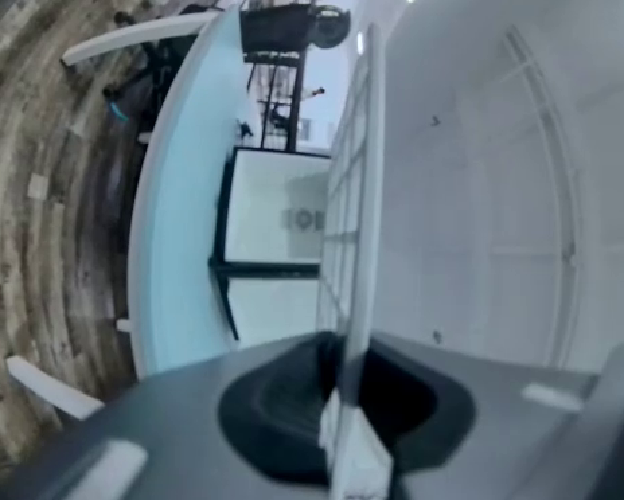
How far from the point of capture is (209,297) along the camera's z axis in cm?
59.9

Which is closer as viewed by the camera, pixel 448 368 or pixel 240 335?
pixel 448 368

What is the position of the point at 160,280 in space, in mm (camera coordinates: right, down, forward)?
(-300, 64, 363)

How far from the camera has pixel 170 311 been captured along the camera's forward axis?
39.3 centimetres

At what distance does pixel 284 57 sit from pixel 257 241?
1.625 meters

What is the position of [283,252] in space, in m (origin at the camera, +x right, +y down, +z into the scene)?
(-0.120, 0.009, 0.843)

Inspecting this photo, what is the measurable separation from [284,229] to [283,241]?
0.051m

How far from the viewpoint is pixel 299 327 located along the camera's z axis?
2.493 ft

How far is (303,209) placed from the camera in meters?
0.867

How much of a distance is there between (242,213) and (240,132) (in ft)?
1.137

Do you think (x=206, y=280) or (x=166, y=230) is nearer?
(x=166, y=230)

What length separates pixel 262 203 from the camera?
0.845 meters

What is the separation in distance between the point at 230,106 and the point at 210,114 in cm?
18.1

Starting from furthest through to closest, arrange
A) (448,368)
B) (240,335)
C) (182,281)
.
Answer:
1. (240,335)
2. (182,281)
3. (448,368)

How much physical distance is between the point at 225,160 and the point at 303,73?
1305mm

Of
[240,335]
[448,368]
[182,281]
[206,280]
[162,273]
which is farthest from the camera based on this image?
[240,335]

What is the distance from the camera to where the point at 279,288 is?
63.1 cm

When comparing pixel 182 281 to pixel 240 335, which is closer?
pixel 182 281

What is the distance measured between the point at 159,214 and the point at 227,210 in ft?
0.923

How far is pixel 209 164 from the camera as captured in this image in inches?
21.10

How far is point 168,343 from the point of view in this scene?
375 millimetres

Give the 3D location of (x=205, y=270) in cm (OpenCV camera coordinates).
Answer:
(-31.3, 6.4, 57.3)

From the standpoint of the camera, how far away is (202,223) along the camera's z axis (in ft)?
1.769
